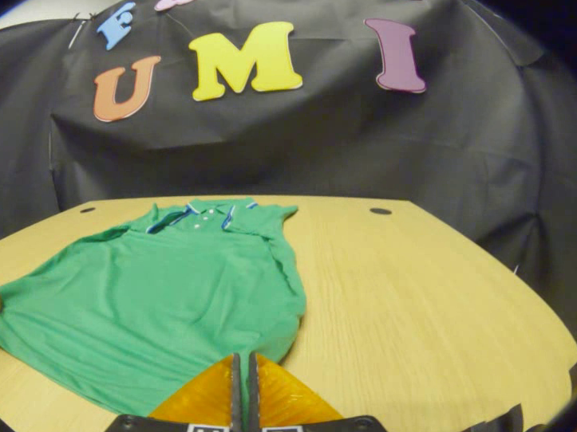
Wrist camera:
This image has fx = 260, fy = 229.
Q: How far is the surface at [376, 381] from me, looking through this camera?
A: 14.1 centimetres
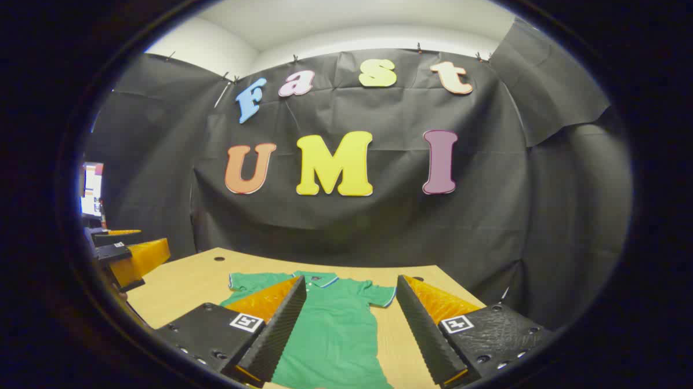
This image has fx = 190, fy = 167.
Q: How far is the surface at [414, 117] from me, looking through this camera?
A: 71.9 centimetres
